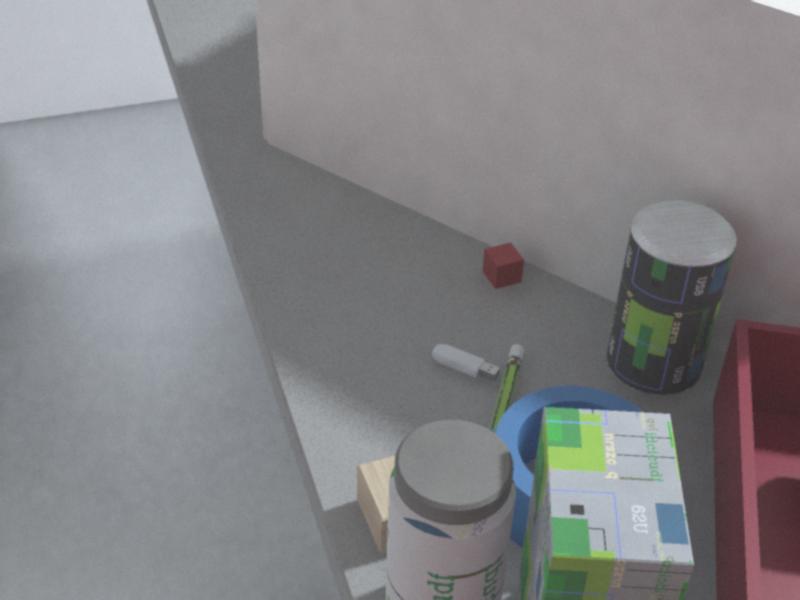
How long would a straight line from pixel 679,247 to the plug located at 465,362 be? Reply in plain English.
I'd say 16.8 cm.
How much distance separates the camera from the block located at 503,265? Reply in plain English.
About 88.0 cm.
Camera distance of the jar located at 449,514? Reply in plain English.
57.2 cm or so.
camera to the plug located at 465,362 distance pls
Reply in plain English.
Its depth is about 81.9 cm.
Would you say the can located at 669,296 sits under 40 cm away from the camera? Write 1 for yes and 0 for no.
0
Find the depth of pixel 588,62. Reply in plain English.
I'd say 78.5 cm.
Guess how far pixel 272,162 is from the lens. Reply in plain English.
The depth is 101.0 cm.
